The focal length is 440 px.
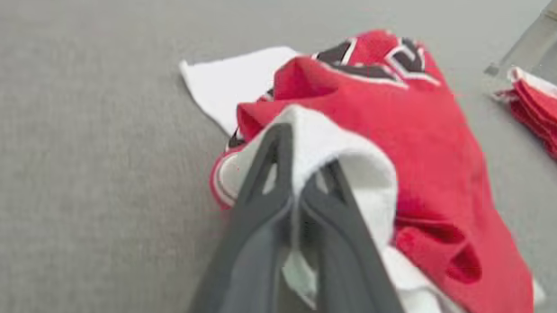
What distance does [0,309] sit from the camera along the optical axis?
0.156m

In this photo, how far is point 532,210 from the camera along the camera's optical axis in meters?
0.366

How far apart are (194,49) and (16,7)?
116 mm

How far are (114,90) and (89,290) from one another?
0.120 meters

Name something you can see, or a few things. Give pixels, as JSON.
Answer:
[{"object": "white cloth", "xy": [349, 165]}]

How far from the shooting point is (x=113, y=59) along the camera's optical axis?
0.267 m

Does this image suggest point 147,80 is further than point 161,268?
Yes

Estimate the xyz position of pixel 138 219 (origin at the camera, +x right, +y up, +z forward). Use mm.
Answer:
(-63, -28, 200)

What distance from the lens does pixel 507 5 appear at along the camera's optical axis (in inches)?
39.64

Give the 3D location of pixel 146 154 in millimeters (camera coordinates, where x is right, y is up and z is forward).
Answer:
(-68, 2, 228)

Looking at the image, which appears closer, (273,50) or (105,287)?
(105,287)

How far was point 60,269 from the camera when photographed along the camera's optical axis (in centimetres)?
17.3

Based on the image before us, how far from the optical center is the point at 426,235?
0.143m

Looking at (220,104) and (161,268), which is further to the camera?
(220,104)

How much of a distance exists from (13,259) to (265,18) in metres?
0.327

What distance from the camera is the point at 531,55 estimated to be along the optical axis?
2.725 metres

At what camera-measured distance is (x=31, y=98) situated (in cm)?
22.1
